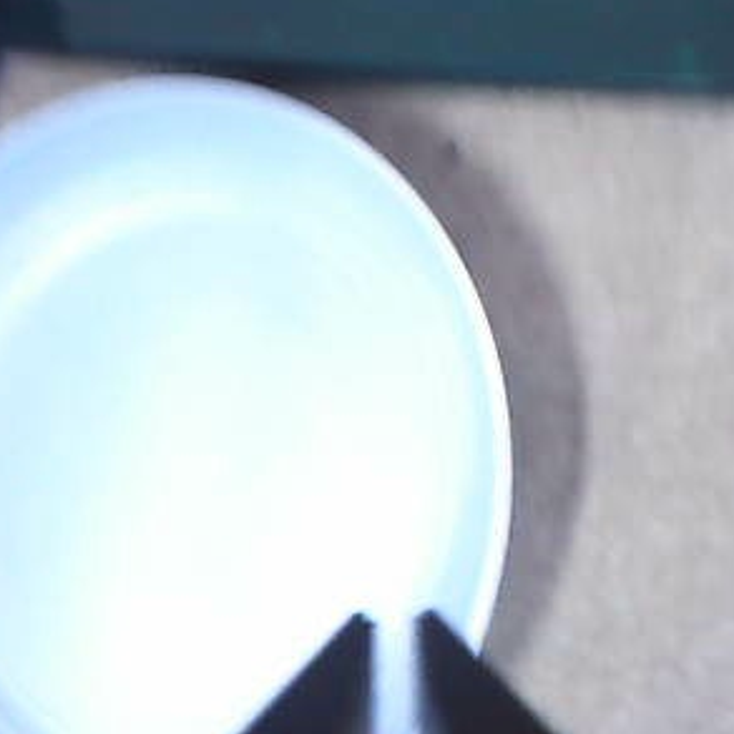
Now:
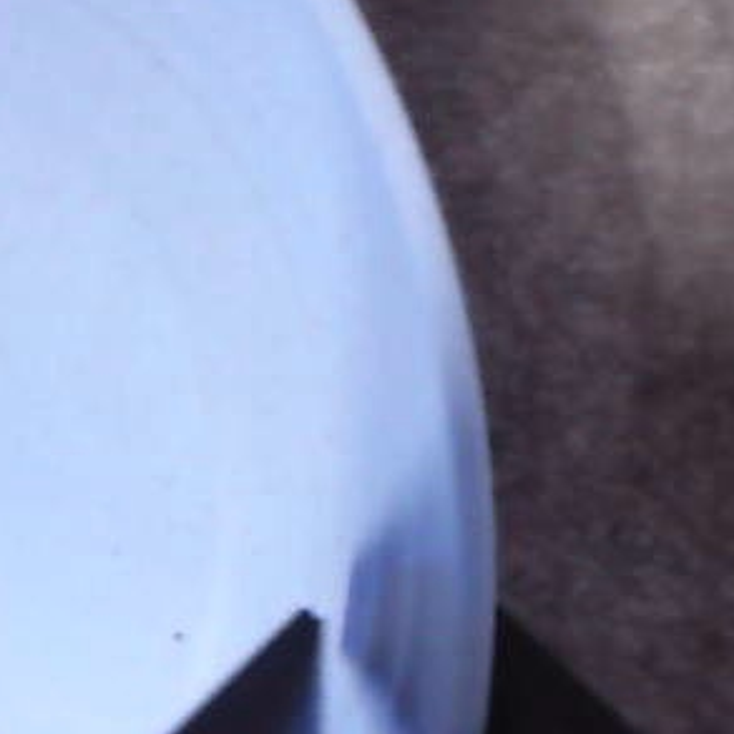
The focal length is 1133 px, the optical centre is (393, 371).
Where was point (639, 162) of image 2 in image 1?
[575, 343]
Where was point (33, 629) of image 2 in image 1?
[246, 558]
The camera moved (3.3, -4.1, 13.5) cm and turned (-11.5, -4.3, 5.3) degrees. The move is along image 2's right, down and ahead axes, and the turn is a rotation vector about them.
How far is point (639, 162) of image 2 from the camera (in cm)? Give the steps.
Same point in image 1: (575, 343)
Lens distortion: small
Without the rotation = (575, 343) rotated by (11.5, 4.3, -5.3) degrees = (656, 87)
Parallax in y = 87 − 162 = -75 px
Pixels from centre = 87 − 371 = -284 px
Depth = (focal length × move down − pixels from centre × move ahead) ÷ parallax = (1133 × (-4.1) − (-284) × 13.5) ÷ (-75) = (-4645.3 − (-3834)) ÷ (-75) = -811.3 ÷ (-75) = 10.8 cm
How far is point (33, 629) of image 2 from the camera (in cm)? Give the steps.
Same point in image 1: (246, 558)
Lens distortion: small
Without the rotation = (246, 558) rotated by (11.5, 4.3, -5.3) degrees = (340, 337)
Parallax in x = 340 − 33 = 307 px
Pixels from centre = 340 − 393 = -53 px
Depth = (focal length × move right − pixels from centre × move ahead) ÷ parallax = (1133 × 3.3 − (-53) × 13.5) ÷ 307 = (3738.9 − (-715.5)) ÷ 307 = 4454.4 ÷ 307 = 14.5 cm
